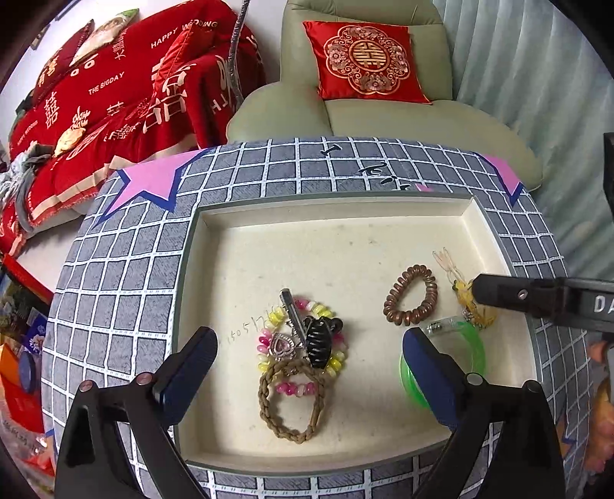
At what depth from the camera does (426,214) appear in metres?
0.231

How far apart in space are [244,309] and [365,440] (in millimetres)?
138

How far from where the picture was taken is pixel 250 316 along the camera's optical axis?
0.178 metres

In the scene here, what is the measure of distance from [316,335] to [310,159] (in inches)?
8.74

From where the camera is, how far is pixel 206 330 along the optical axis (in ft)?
0.325

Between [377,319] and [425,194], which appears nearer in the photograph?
[377,319]

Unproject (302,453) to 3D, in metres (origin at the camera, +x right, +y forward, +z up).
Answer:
(-0.005, 0.127, -0.134)

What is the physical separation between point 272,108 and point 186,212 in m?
0.408

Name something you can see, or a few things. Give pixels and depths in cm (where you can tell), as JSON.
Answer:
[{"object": "shallow cream tray", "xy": [338, 209], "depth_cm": 21.7}, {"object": "pink-and-yellow bead bracelet", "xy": [269, 326]}, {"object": "brown spiral hair tie", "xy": [411, 296]}]

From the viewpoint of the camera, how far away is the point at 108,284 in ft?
0.632

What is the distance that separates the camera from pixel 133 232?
0.227 meters

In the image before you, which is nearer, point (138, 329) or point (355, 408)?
point (355, 408)

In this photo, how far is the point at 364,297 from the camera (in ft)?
0.611

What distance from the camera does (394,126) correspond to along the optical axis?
544mm

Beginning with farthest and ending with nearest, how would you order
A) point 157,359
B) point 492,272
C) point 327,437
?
point 492,272, point 157,359, point 327,437

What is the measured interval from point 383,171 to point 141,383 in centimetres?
30.0

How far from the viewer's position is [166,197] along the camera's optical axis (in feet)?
0.837

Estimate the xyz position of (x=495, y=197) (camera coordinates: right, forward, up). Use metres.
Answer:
(0.277, 0.264, 0.097)
